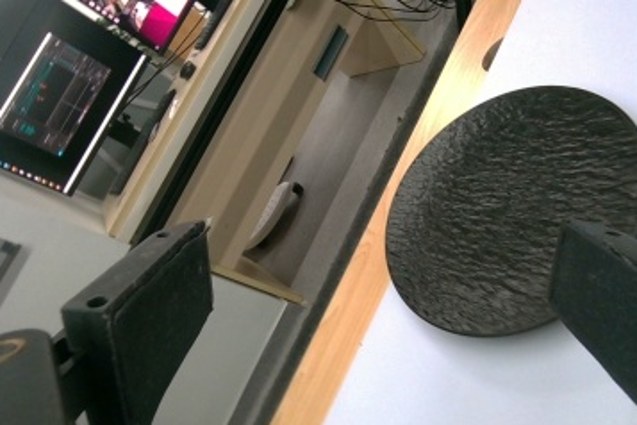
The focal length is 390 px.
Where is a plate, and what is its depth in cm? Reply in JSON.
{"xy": [518, 206], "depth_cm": 29.5}
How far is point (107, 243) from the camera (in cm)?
111.2
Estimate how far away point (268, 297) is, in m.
1.436
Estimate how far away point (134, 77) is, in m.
1.426
